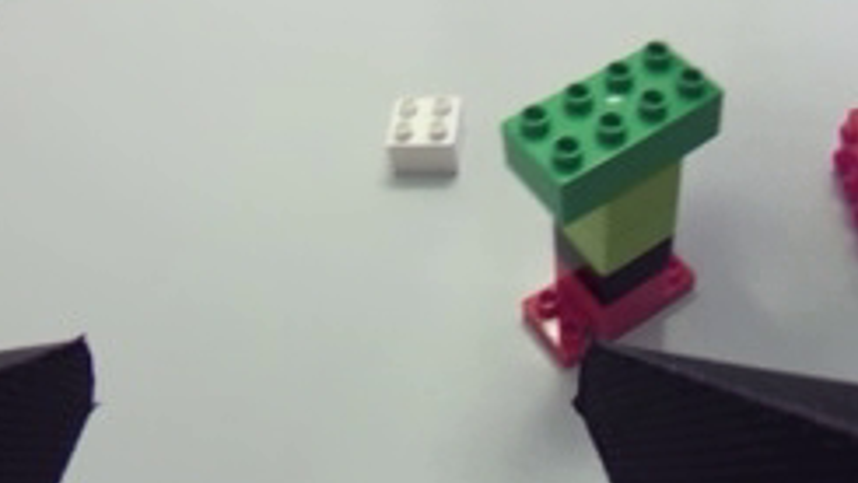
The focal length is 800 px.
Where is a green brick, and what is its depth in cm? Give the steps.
Location: (590, 141)
Opposite edges: (585, 77), (644, 180)
Apparent size = √((644 - 585)² + (180 - 77)²) = 119 px
True size ≈ 3.5 cm
Depth = focal length · true size / apparent size = 800 · 3.5 / 119 = 23.5 cm
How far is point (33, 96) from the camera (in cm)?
49.3
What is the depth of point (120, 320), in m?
0.345
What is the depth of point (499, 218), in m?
0.336
